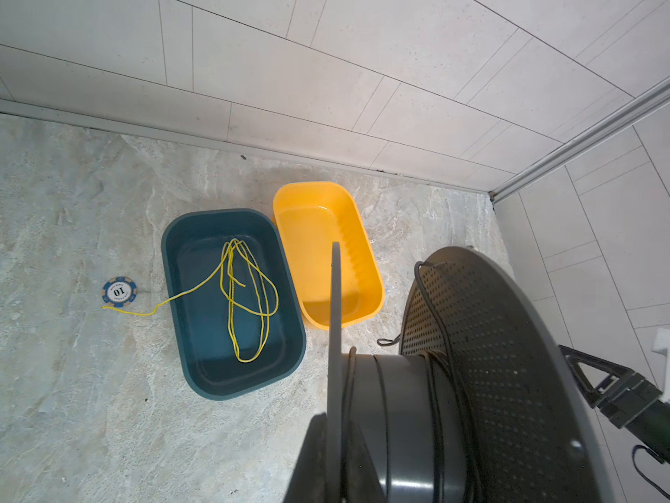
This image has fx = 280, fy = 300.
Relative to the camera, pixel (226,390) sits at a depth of 36.0 cm.
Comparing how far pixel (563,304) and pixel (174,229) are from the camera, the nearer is pixel (174,229).
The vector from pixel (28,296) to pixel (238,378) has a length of 27.9 cm.
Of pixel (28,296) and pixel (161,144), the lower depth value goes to pixel (28,296).
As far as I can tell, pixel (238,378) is 39.9 cm from the camera.
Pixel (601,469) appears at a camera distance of 6.5 cm.
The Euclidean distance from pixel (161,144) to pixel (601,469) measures 59.4 cm.
